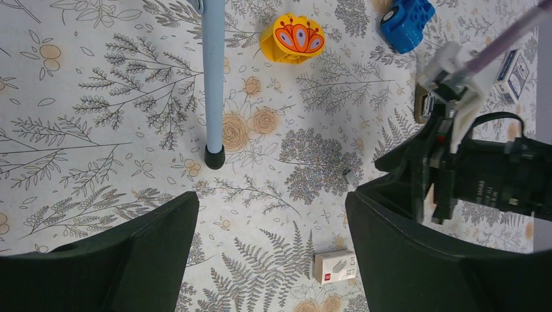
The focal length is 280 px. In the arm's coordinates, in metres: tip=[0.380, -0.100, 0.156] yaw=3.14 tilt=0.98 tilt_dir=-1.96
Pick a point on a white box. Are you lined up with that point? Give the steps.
White box: pixel (334, 263)
Where the gripper would land, going straight down: (203, 178)
Error right in the picture ≈ 0.153 m
Error up in the picture ≈ -0.107 m
Picture right, in the arm's axes = (cos(yaw), sin(yaw)) = (cos(3.14), sin(3.14)) = (-1.000, 0.002)
Picture up, in the arm's axes = (-sin(yaw), cos(yaw)) = (-0.002, -1.000)
Move = error right * picture right + error up * picture up = 0.153 * (-1.000, 0.002) + (-0.107) * (-0.002, -1.000) = (-0.153, 0.107) m
New position = tip + move = (0.380, -0.100) + (-0.153, 0.107) = (0.227, 0.007) m
Length of the move = sqrt((-0.153)^2 + 0.107^2) = 0.187 m
Lined up (within 0.02 m)? 0.187 >= 0.02, so no
